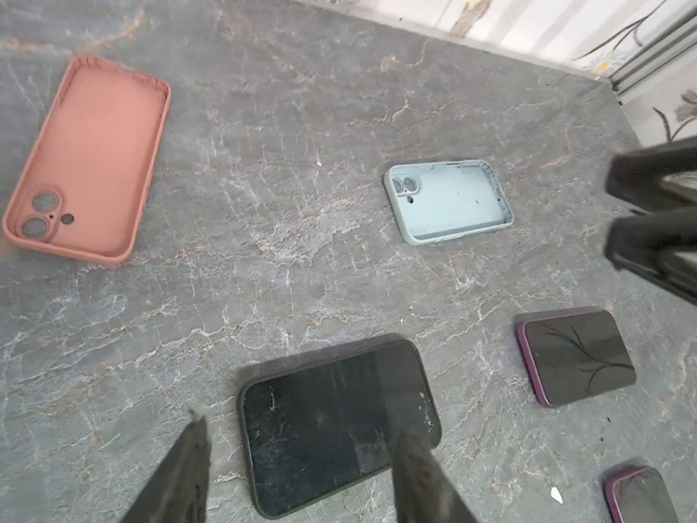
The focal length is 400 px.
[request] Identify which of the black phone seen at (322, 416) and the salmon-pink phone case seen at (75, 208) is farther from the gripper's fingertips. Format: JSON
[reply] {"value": "salmon-pink phone case"}
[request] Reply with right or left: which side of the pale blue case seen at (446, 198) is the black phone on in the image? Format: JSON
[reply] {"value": "left"}
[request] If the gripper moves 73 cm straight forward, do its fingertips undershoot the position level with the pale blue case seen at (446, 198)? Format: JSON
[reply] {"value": false}
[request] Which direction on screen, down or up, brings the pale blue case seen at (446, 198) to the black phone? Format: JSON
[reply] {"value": "down"}
